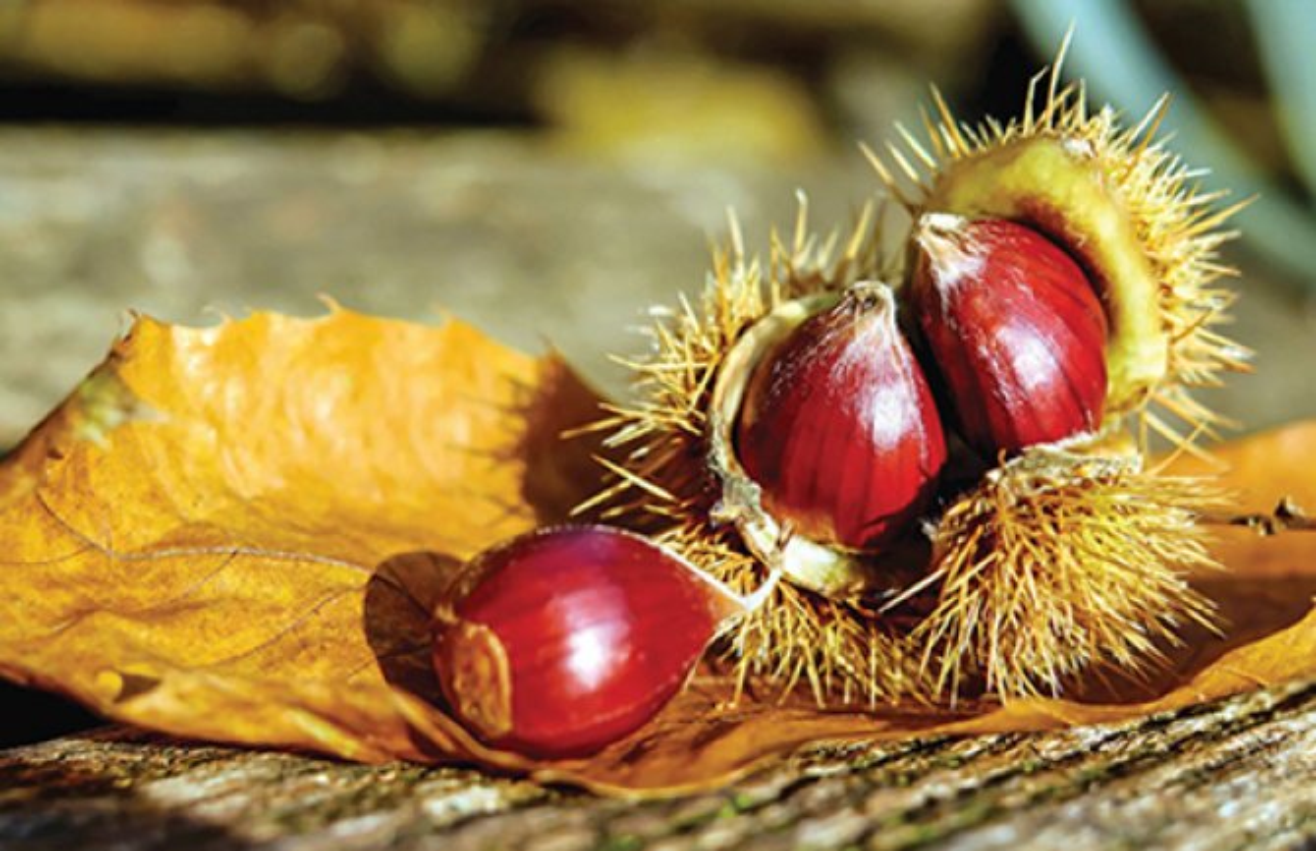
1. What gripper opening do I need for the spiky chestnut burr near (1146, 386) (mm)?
66 millimetres
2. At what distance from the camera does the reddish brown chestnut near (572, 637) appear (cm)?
19.5 centimetres
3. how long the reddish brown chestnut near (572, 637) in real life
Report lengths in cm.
3.2 centimetres
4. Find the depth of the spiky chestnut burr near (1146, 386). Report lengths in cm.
23.5 centimetres
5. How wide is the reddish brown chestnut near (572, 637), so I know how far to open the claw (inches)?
0.8 inches
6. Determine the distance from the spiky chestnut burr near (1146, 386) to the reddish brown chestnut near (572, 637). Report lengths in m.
0.079 metres
